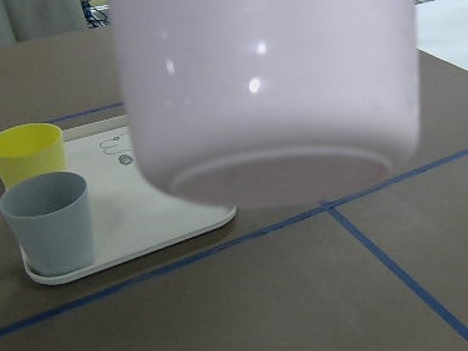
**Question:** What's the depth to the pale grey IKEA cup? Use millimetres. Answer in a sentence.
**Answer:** The camera is 573 mm from the pale grey IKEA cup.

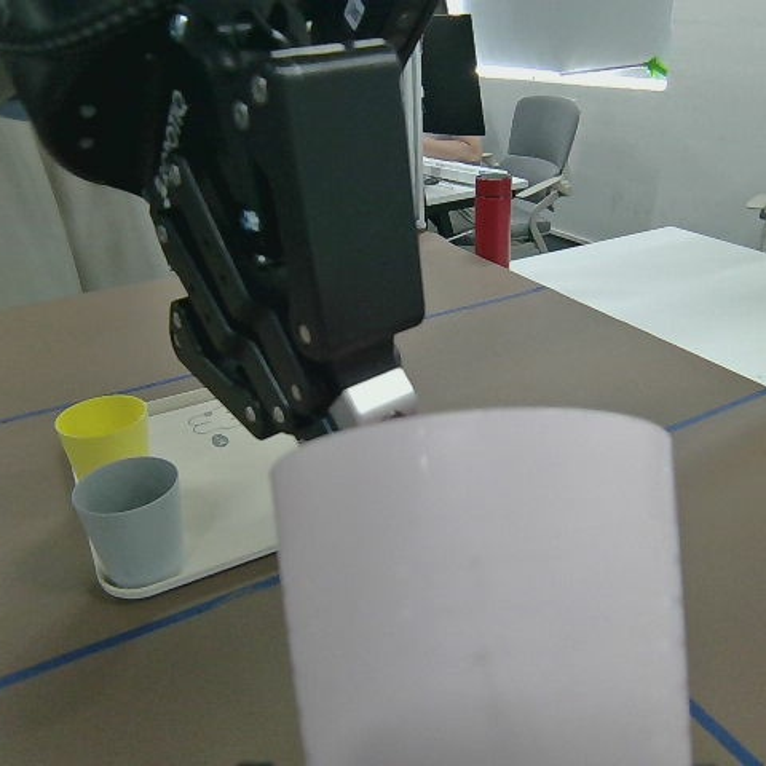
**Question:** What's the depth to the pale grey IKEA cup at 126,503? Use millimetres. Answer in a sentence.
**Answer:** The camera is 596 mm from the pale grey IKEA cup at 126,503.

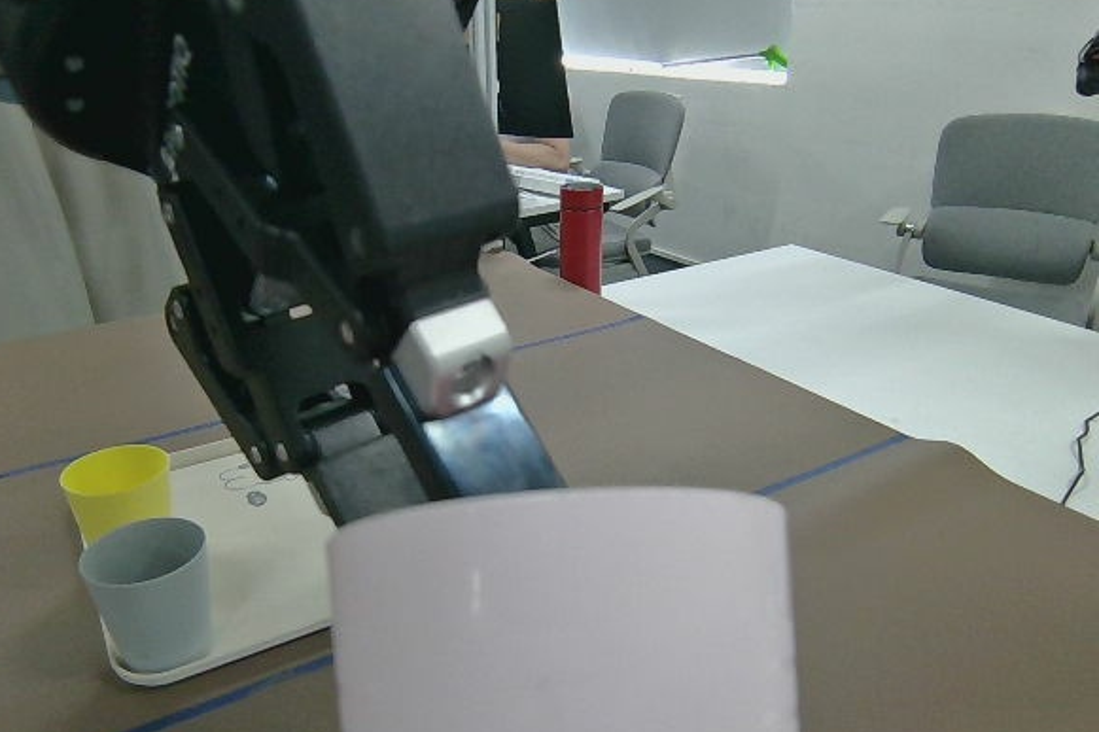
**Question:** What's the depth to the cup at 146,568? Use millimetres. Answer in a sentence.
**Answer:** The camera is 594 mm from the cup at 146,568.

